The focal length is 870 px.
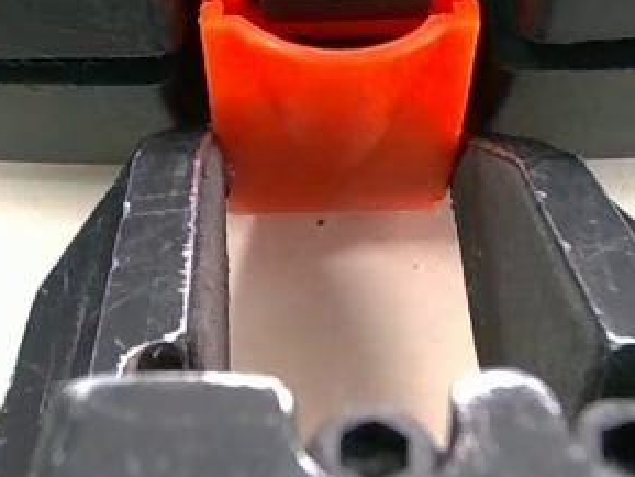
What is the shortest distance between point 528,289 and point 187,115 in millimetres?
42

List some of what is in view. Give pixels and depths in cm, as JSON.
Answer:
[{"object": "orange latch", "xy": [339, 78], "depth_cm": 8.2}]

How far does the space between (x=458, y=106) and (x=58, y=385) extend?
47 millimetres

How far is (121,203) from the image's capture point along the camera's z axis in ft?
0.256

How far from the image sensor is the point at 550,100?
92 millimetres

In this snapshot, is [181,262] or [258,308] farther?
[258,308]

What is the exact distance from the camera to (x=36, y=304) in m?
0.070

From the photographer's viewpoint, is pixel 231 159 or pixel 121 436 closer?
pixel 121 436

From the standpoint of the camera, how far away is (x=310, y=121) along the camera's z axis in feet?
0.289

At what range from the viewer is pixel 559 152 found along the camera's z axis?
0.085m

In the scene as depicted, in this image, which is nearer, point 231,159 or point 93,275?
point 93,275

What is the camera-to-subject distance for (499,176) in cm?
8.6

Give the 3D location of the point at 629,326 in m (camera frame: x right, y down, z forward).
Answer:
(0.023, 0.006, 0.066)

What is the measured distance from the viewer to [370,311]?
0.359 feet

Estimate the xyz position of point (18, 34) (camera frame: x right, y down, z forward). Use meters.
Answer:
(-0.028, -0.019, 0.080)

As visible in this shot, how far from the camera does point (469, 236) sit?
96 mm

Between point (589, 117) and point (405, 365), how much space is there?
0.036 m
